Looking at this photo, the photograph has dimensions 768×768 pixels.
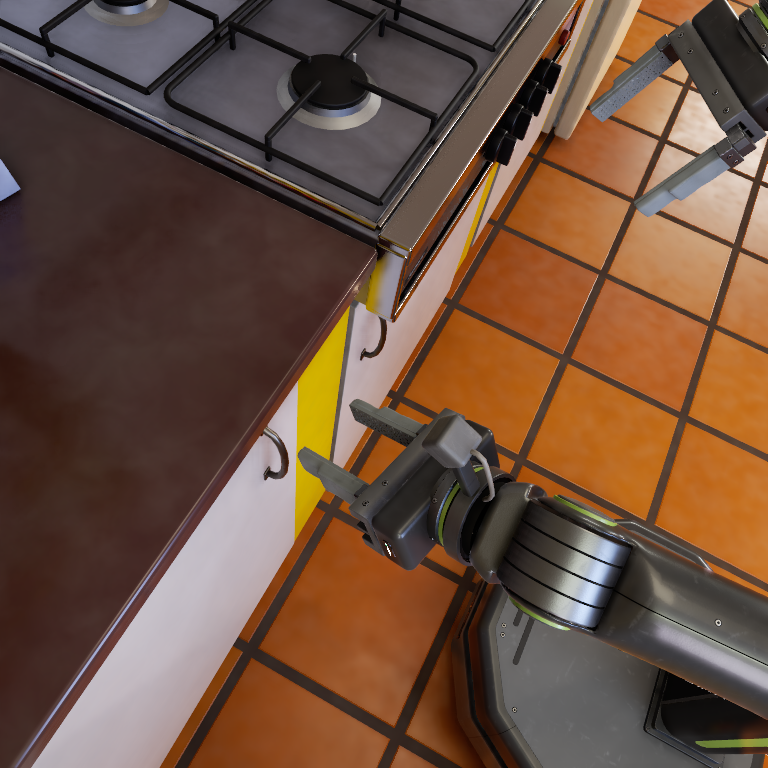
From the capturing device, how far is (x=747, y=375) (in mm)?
1791

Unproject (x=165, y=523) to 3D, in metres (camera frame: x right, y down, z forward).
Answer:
(-0.163, 0.104, 0.505)

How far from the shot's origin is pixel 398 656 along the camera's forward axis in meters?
1.348

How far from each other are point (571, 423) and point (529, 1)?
40.55 inches

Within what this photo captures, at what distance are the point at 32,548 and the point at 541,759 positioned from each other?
2.921ft

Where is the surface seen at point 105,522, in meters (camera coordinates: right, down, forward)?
(-0.206, 0.103, 0.500)

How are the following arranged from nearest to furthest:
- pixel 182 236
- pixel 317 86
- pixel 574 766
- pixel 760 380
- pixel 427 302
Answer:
pixel 182 236, pixel 317 86, pixel 574 766, pixel 427 302, pixel 760 380

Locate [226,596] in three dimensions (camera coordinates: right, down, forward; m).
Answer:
(-0.211, 0.284, 0.903)

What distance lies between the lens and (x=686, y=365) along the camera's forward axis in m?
1.782

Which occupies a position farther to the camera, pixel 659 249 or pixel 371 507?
pixel 659 249

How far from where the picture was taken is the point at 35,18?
749mm

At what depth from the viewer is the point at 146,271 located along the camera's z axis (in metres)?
0.612

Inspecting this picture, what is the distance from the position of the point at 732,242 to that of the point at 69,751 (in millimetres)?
2084

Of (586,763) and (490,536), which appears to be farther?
(586,763)

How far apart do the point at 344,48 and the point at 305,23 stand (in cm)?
6.1

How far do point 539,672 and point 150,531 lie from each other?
0.837m

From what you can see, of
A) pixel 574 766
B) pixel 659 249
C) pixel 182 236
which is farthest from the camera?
pixel 659 249

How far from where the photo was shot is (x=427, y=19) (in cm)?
80.3

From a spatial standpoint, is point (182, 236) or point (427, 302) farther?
point (427, 302)

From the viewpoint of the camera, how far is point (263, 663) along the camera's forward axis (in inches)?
51.71

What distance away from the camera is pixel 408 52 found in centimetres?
80.0

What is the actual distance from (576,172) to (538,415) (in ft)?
2.872

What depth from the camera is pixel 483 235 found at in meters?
1.915
